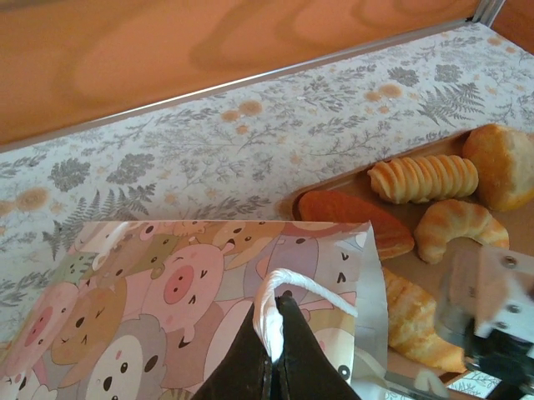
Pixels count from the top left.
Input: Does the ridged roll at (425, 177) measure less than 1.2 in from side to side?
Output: no
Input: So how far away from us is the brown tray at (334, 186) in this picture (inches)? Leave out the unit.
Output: 18.3
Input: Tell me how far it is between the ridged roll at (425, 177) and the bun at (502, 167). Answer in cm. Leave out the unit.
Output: 10.3
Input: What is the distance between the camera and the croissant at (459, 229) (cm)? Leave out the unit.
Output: 39.3
